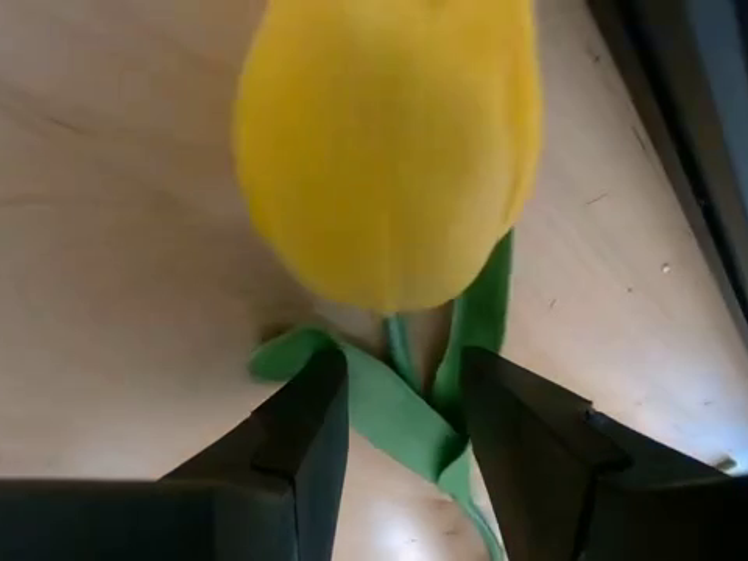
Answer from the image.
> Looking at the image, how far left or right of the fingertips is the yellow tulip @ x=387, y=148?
0.2 inches left
